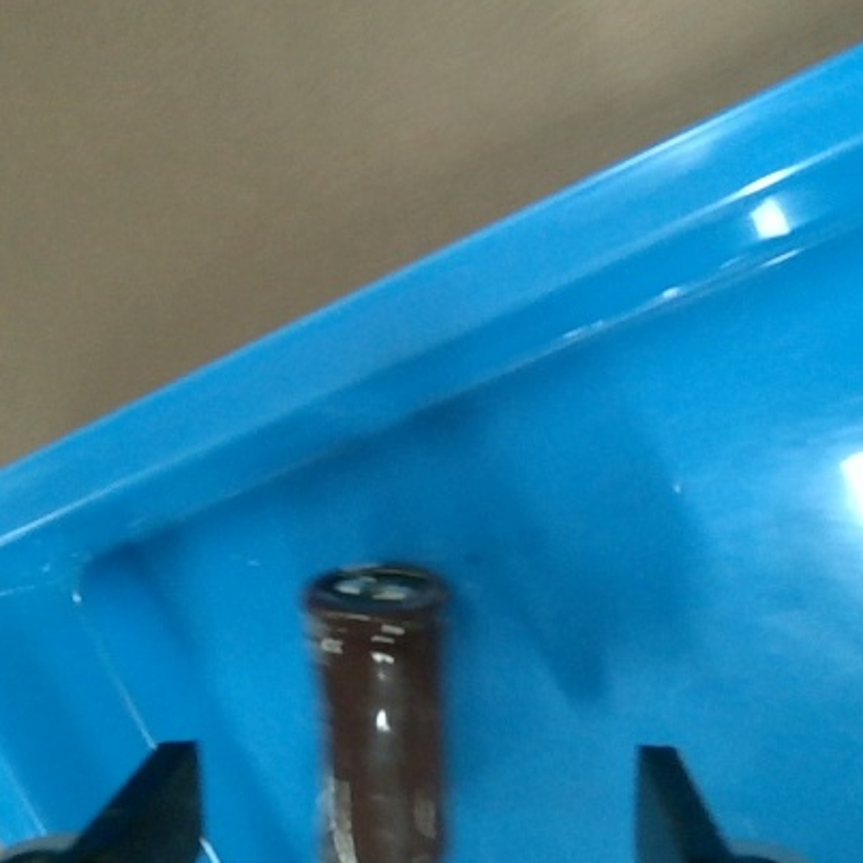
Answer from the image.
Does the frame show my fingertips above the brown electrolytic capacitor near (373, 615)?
No.
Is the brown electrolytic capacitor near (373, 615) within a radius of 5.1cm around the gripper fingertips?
Yes.
